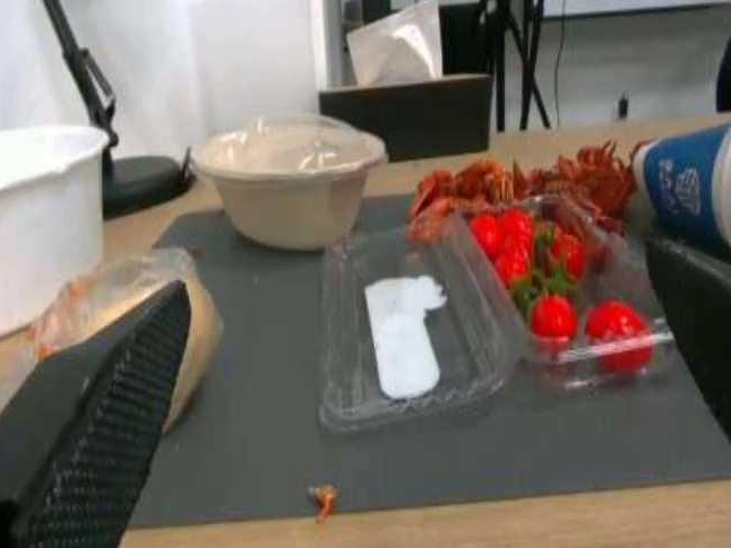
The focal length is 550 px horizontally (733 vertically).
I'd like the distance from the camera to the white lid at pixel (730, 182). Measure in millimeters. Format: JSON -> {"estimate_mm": 369}
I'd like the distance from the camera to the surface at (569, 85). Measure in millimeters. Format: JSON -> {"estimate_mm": 2849}
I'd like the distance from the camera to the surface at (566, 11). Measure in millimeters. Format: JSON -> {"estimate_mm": 2543}
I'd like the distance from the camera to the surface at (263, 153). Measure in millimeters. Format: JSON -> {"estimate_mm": 564}
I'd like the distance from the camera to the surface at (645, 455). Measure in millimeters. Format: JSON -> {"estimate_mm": 261}
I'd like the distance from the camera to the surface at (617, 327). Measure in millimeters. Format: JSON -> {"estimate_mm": 295}
